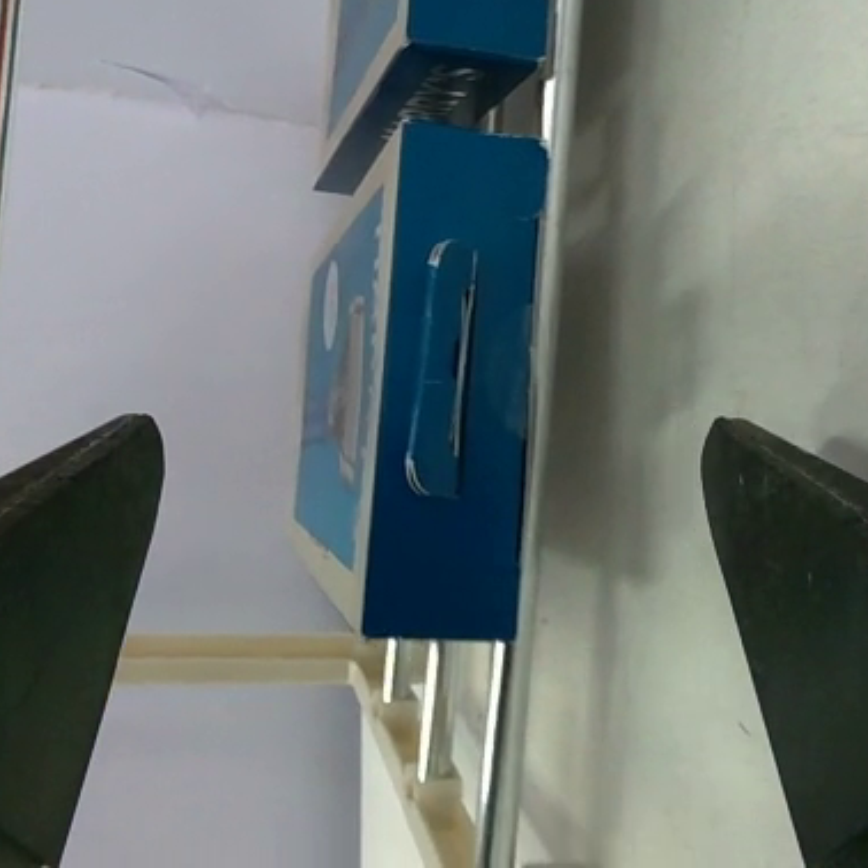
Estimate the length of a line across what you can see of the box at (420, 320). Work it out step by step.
True size ≈ 10.7 cm
Edge pixels: (400, 634), (434, 125)
Apparent size = √((434 - 400)² + (634 - 125)²) = 510 px
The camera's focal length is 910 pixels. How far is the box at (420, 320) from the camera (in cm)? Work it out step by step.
Distance = focal length · true size / apparent size = 910 · 10.7 / 510 = 19.1 cm
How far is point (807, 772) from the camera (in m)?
0.107
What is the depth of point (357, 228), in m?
0.242
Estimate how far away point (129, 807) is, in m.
0.503
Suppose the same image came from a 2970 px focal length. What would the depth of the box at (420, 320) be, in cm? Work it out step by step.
Distance = focal length · true size / apparent size = 2970 · 10.7 / 510 = 62.3 cm
